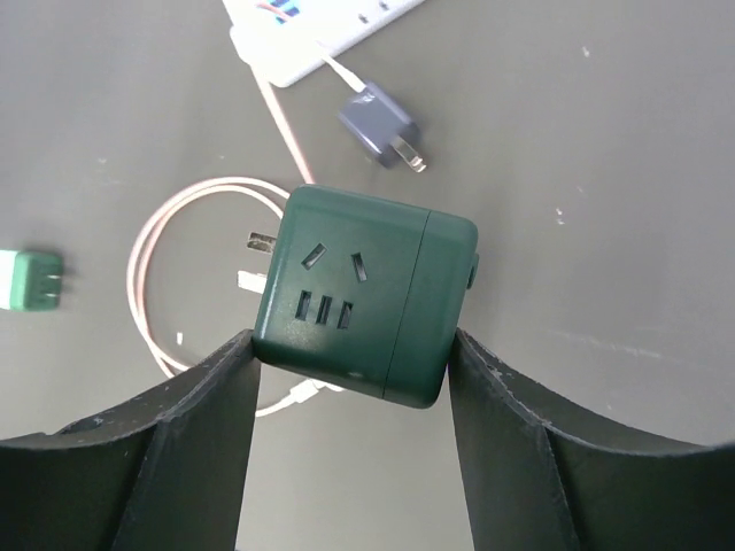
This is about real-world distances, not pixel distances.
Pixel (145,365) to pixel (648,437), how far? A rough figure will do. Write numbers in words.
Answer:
thirty-one centimetres
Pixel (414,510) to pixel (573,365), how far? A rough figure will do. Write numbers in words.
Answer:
twelve centimetres
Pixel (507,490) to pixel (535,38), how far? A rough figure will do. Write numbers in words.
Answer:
twenty-four centimetres
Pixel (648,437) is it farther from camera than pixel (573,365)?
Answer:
no
